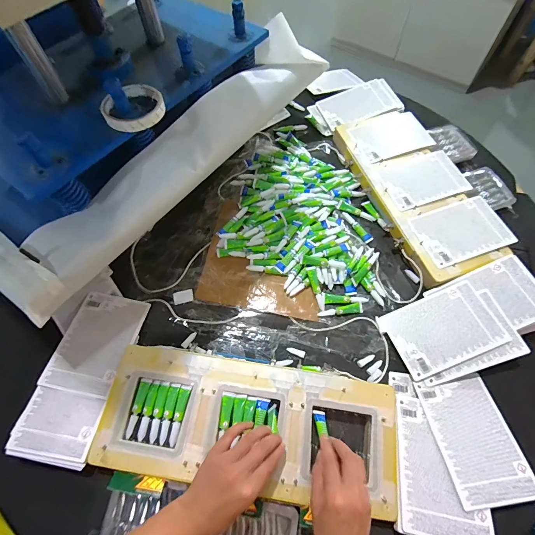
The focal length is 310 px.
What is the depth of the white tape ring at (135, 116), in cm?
46.1
